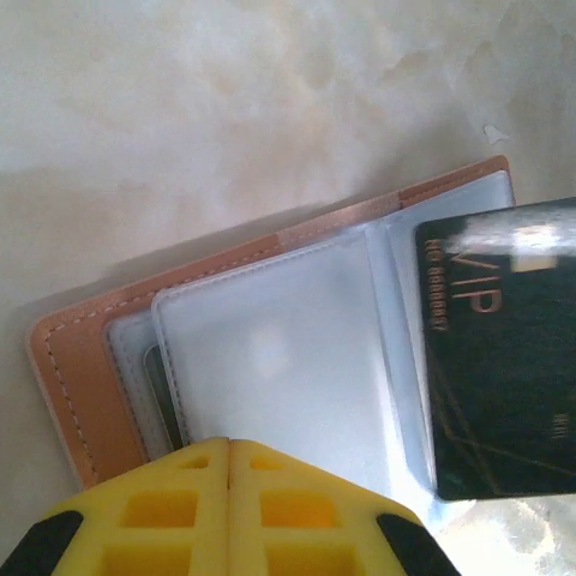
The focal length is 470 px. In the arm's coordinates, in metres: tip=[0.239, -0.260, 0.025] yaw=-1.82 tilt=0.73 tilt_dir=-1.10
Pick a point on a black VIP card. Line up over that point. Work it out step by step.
Black VIP card: pixel (519, 281)
Where the gripper would land: (198, 447)
Gap right in the image ≈ 0.064 m
Gap up in the image ≈ 0.037 m
Image right, in the arm's axes = (cos(yaw), sin(yaw)) = (cos(-1.82), sin(-1.82)) = (-0.247, -0.969)
Image up, in the arm's axes = (-sin(yaw), cos(yaw)) = (0.969, -0.247)
Move = gap right × image right + gap up × image up = 0.064 × (-0.247, -0.969) + 0.037 × (0.969, -0.247) = (0.020, -0.071) m
Target = tip + move = (0.239, -0.260) + (0.020, -0.071) = (0.259, -0.331) m
Length of the move = √(0.020² + (-0.071)²) = 0.074 m
Lined up already (within 0.02 m)? 0.074 ≥ 0.02, so no
